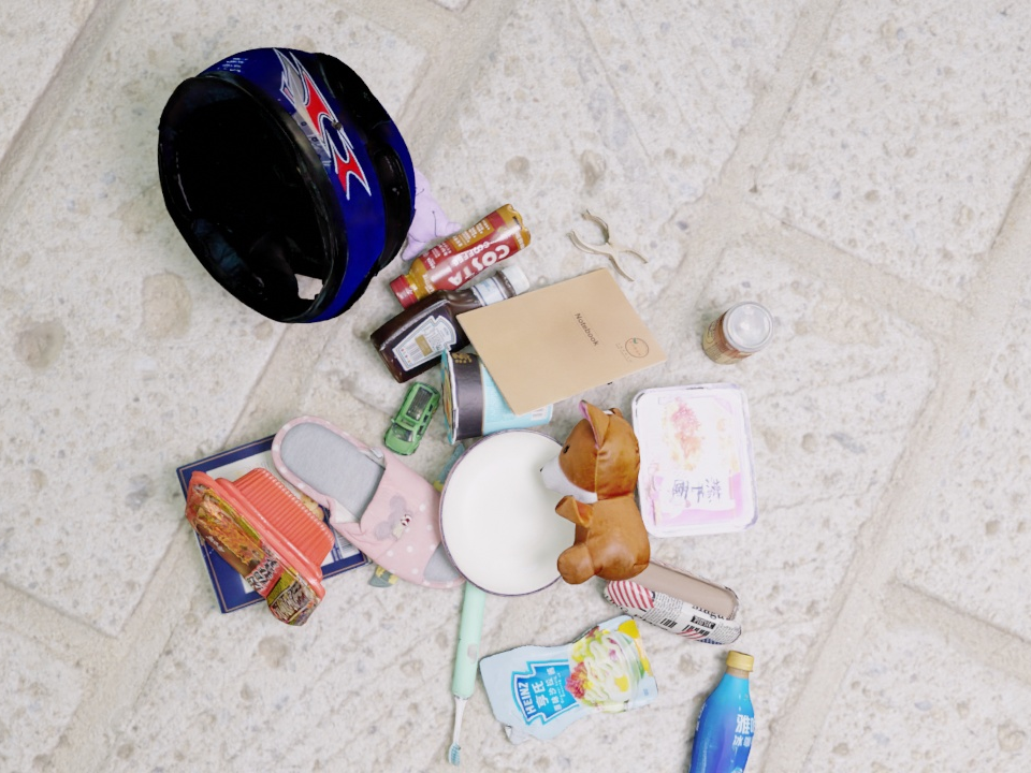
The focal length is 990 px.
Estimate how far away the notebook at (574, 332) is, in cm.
113.9
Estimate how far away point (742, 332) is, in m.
1.12
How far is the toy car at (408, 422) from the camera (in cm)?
117.2
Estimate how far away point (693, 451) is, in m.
1.13
